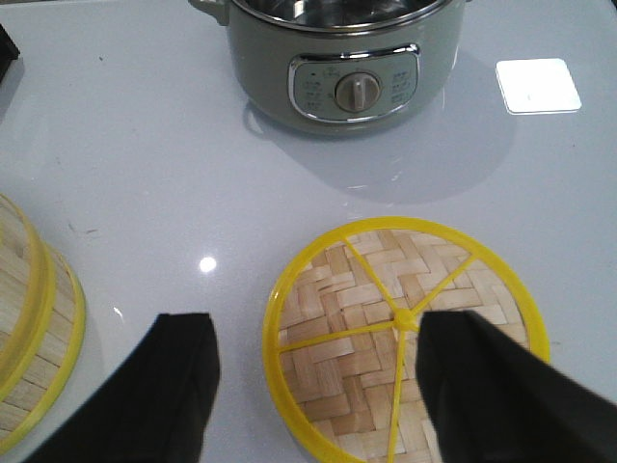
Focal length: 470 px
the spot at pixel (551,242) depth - 17.1 inches
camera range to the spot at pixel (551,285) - 16.2 inches
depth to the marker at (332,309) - not visible
